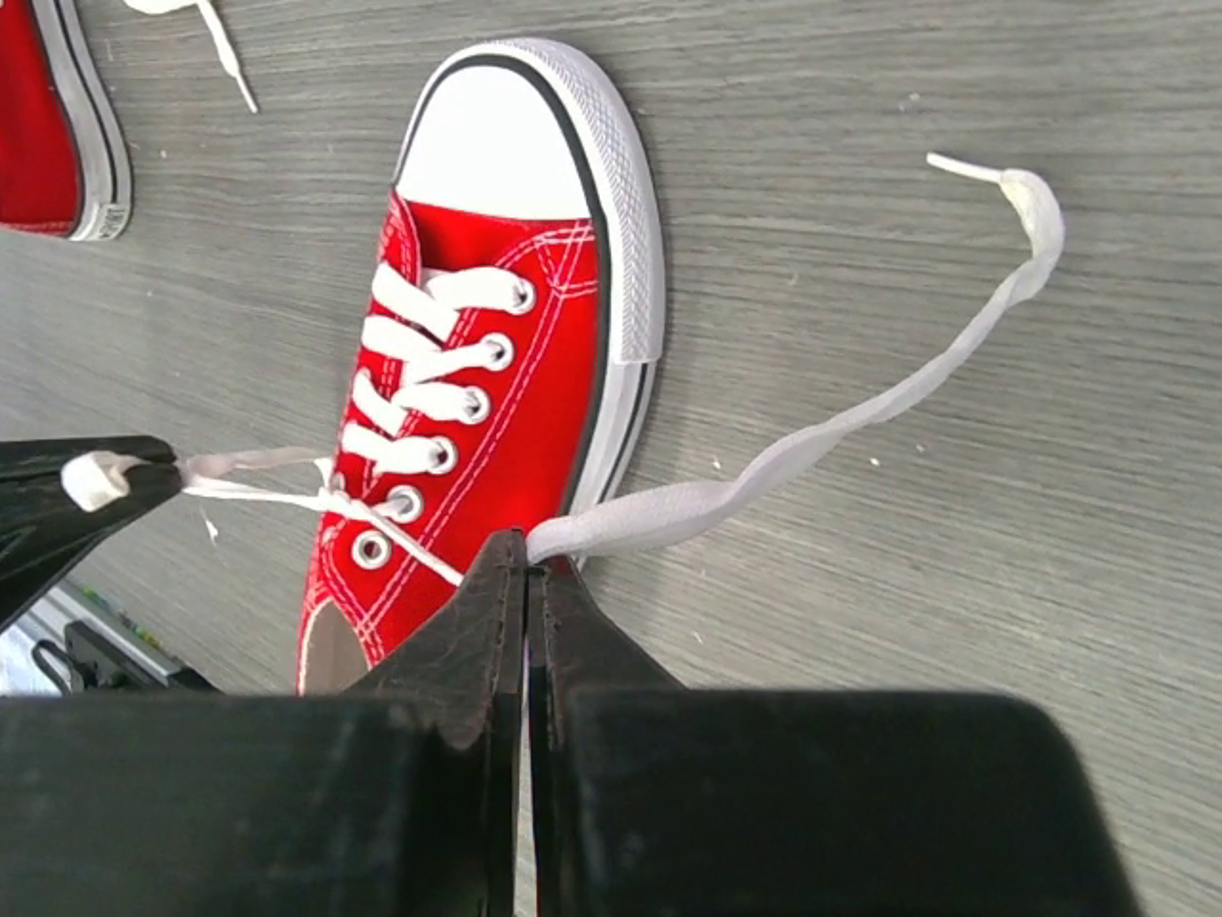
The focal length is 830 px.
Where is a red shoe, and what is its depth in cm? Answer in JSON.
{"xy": [514, 316], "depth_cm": 22.7}
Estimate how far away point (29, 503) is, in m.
0.205
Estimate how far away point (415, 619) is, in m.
0.236
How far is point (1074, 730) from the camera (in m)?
0.194
